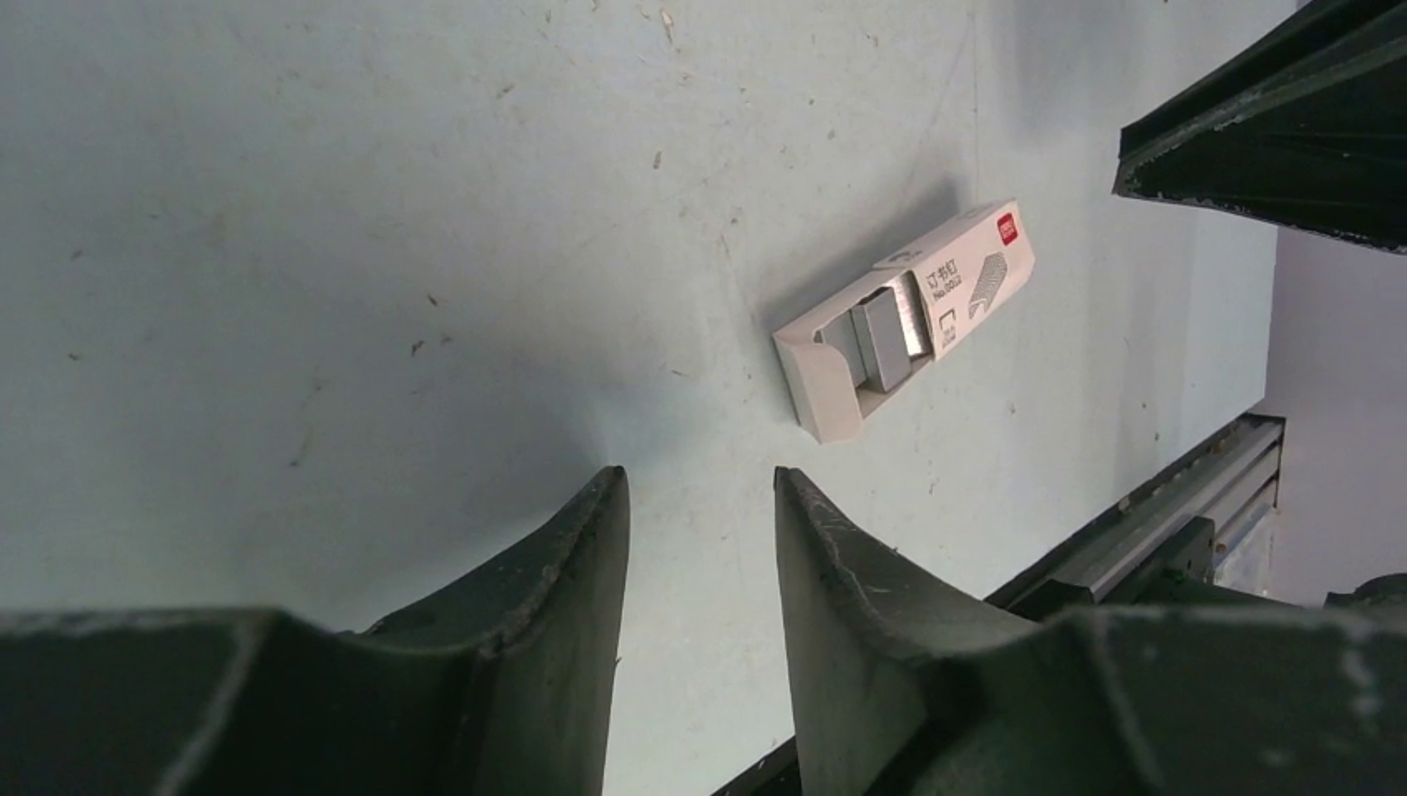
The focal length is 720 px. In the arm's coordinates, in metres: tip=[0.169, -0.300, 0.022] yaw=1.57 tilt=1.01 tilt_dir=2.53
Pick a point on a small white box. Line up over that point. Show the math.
Small white box: at (954, 274)
Spot straight below the gripper: (651, 472)
Error right in the image ≈ 0.092 m
Error up in the image ≈ 0.046 m
Image right, in the arm's axes = (cos(yaw), sin(yaw)) = (cos(1.57), sin(1.57)) = (0.001, 1.000)
Image up, in the arm's axes = (-sin(yaw), cos(yaw)) = (-1.000, 0.001)
Move = error right · image right + error up · image up = 0.092 · (0.001, 1.000) + 0.046 · (-1.000, 0.001) = (-0.046, 0.092) m
Target = tip + move = (0.169, -0.300) + (-0.046, 0.092) = (0.123, -0.208) m
Length of the move = √((-0.046)² + 0.092²) = 0.103 m
Lined up already (within 0.02 m)? 0.103 ≥ 0.02, so no
